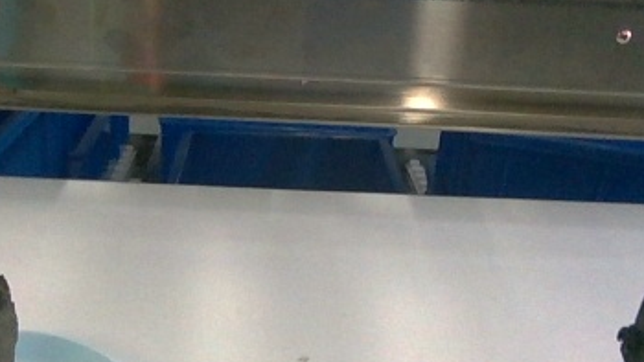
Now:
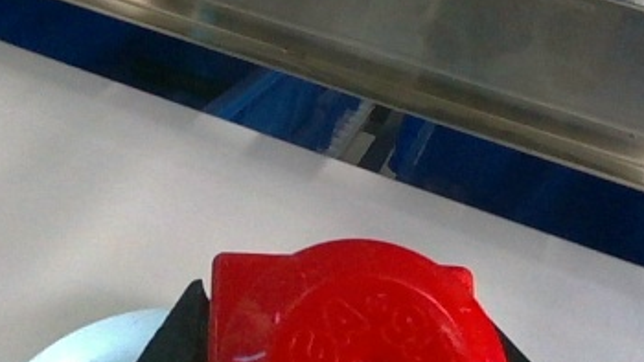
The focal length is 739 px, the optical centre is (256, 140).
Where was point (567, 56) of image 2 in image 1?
[227, 30]
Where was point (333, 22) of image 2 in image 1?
[29, 51]
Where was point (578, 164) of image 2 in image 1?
[265, 117]
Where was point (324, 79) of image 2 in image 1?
[36, 104]
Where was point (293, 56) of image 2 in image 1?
[4, 92]
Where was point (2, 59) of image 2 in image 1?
out of view
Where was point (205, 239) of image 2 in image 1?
out of view
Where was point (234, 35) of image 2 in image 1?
out of view
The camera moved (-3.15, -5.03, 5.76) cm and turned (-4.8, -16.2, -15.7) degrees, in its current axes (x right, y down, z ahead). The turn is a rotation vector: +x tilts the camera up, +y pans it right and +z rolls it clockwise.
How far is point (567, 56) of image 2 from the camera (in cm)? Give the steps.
Same point in image 1: (227, 30)
Lens distortion: small
Without the rotation = (227, 30) rotated by (4.8, 16.2, 15.7) degrees = (480, -13)
Parallax in x = 480 - 567 = -87 px
Pixels from centre = 480 - 256 = 224 px
Depth = (focal length * move right - pixels from centre * move ahead) / parallax = (739 * (-3.15) - 224 * 5.76) / (-87) = (-2327.85 - 1290.24) / (-87) = -3618.09 / (-87) = 41.6 cm
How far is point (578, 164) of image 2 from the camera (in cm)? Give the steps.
Same point in image 1: (265, 117)
Lens distortion: small
Without the rotation = (265, 117) rotated by (4.8, 16.2, 15.7) degrees = (494, 86)
Parallax in x = 494 - 578 = -84 px
Pixels from centre = 494 - 256 = 238 px
Depth = (focal length * move right - pixels from centre * move ahead) / parallax = (739 * (-3.15) - 238 * 5.76) / (-84) = (-2327.85 - 1370.88) / (-84) = -3698.73 / (-84) = 44.0 cm
